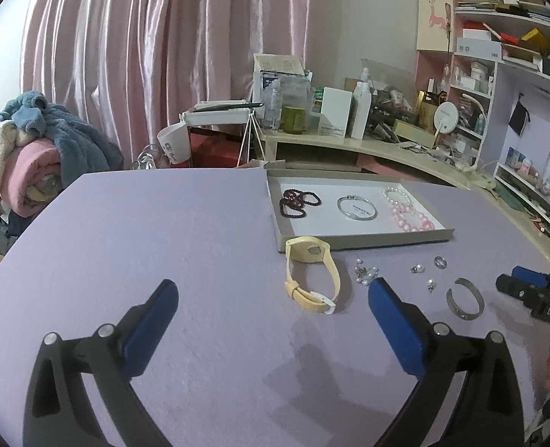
Q: Locate a shallow grey tray with one point.
A: (362, 239)
Q: More than 40 centimeters between the camera and the yellow strap? (yes/no)
A: No
